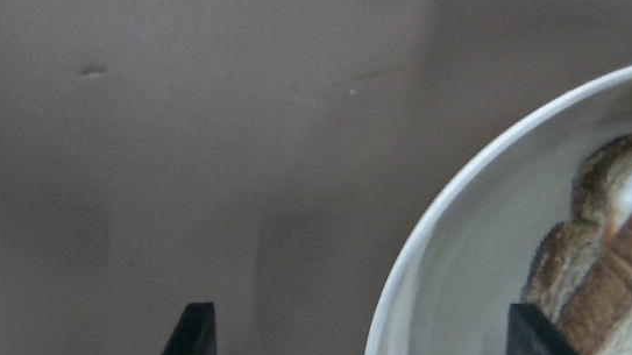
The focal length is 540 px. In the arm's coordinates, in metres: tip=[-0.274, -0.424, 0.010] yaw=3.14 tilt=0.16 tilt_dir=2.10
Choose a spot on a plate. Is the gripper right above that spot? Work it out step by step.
Plate: pixel (435, 341)
Where the gripper would land: (347, 284)
Offset right in the image ≈ 0.029 m
Offset up in the image ≈ -0.020 m
Image right, in the arm's axes = (cos(yaw), sin(yaw)) = (cos(3.14), sin(3.14)) = (-1.000, 0.002)
Image up, in the arm's axes = (-sin(yaw), cos(yaw)) = (-0.002, -1.000)
Move = offset right · image right + offset up · image up = 0.029 · (-1.000, 0.002) + (-0.020) · (-0.002, -1.000) = (-0.029, 0.020) m
New position = tip + move = (-0.274, -0.424) + (-0.029, 0.020) = (-0.303, -0.404) m
Distance to move = √((-0.029)² + 0.020²) = 0.035 m
Lined up (within 0.02 m)? 0.035 ≥ 0.02, so no
